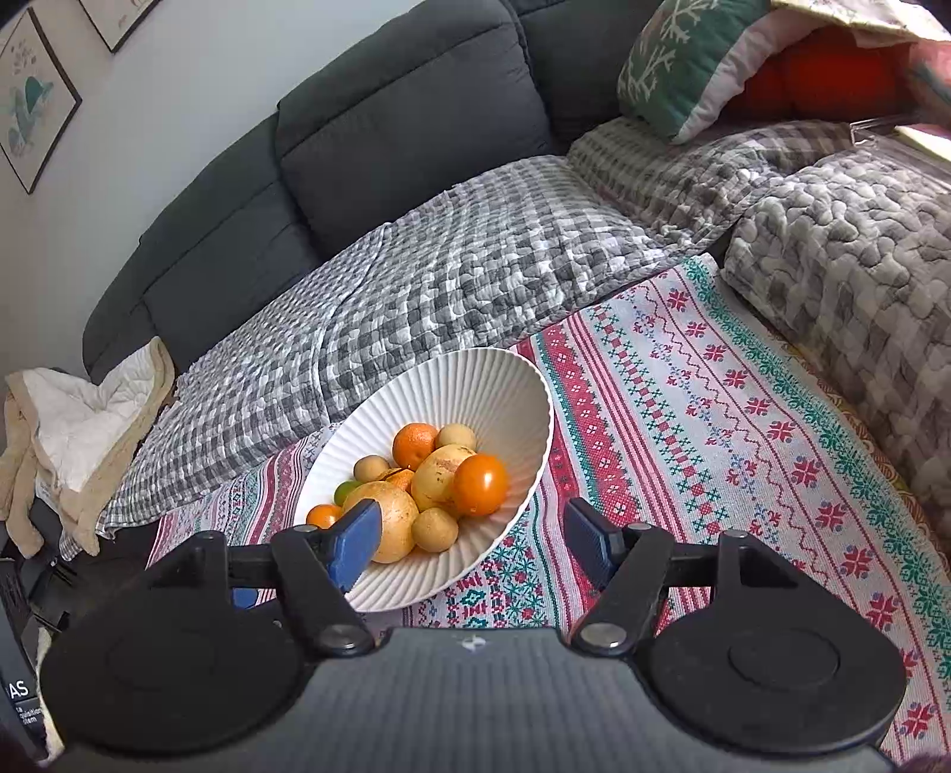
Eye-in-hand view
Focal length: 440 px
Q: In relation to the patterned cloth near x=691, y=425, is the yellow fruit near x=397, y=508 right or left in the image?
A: Left.
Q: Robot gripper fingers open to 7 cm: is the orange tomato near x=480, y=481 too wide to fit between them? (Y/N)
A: N.
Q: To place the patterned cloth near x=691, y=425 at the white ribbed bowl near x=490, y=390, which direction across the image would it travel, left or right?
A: Left.
